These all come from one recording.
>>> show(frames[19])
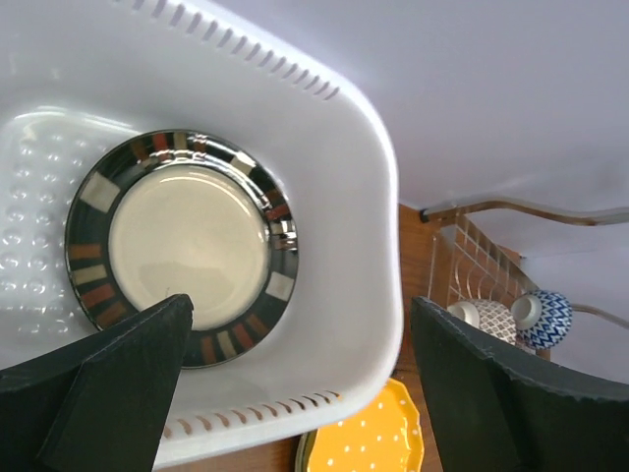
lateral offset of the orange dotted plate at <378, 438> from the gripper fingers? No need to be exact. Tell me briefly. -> It's 8 centimeters right.
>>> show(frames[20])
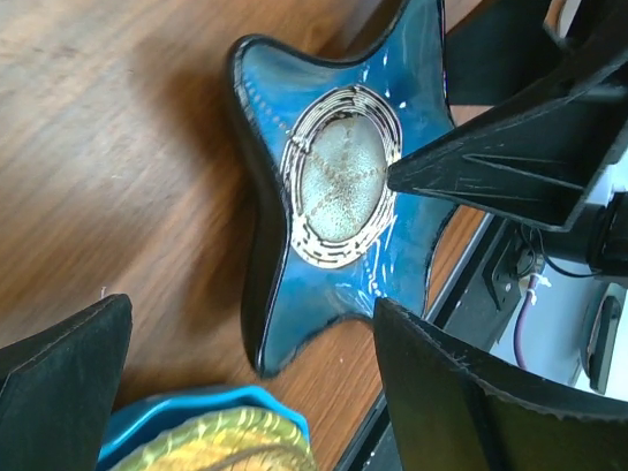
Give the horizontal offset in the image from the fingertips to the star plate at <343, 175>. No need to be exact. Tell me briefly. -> 5 centimeters right to line up with the star plate at <343, 175>.
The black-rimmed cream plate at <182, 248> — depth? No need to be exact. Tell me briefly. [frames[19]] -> Roughly 37 centimeters.
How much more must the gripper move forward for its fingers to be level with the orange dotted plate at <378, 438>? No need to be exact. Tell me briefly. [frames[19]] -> 5 centimeters from the fingertips.
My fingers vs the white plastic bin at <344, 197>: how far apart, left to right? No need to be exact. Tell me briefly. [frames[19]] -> 3 centimeters right, roughly.
